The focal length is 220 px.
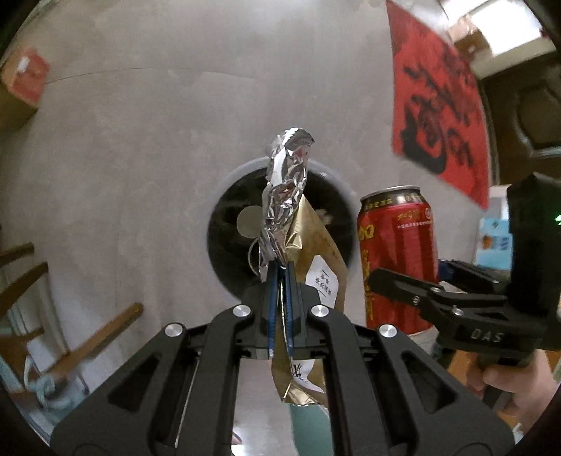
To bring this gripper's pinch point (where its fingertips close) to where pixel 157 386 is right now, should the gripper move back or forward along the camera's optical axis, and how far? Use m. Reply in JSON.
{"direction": "back", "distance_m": 0.091}

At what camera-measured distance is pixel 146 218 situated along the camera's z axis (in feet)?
0.903

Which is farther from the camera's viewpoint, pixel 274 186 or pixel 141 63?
pixel 141 63

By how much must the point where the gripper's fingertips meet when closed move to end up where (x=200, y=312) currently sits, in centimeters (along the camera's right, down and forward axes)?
(-12.7, 10.9, 17.0)

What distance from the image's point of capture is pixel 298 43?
0.915 ft

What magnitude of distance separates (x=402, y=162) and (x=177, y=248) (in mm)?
391

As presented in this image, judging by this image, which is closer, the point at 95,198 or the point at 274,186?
the point at 274,186

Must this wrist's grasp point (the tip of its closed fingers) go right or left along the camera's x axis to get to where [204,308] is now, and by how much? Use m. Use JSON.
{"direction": "left", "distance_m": 0.120}

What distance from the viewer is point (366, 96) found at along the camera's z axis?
30.5 cm

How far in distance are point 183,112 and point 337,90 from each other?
239 millimetres

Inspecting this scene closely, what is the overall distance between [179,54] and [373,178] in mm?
379

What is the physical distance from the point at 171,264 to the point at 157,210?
8.2cm

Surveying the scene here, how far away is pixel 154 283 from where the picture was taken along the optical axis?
28.5cm

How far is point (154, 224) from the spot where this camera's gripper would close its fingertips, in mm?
240

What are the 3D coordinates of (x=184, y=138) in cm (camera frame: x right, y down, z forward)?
(-13.8, -11.6, 27.2)

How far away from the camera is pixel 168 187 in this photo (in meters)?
0.277

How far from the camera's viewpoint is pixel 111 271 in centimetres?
26.6

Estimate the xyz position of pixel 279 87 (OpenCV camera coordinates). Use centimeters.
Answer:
(-0.3, -19.8, 28.2)

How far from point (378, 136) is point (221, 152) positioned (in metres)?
0.249

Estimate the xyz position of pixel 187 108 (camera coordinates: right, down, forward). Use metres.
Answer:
(-0.138, -0.163, 0.265)

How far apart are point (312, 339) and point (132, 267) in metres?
0.323

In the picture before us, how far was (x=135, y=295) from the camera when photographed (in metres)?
0.278

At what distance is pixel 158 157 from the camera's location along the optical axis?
0.881 ft

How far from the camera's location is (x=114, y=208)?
260 mm
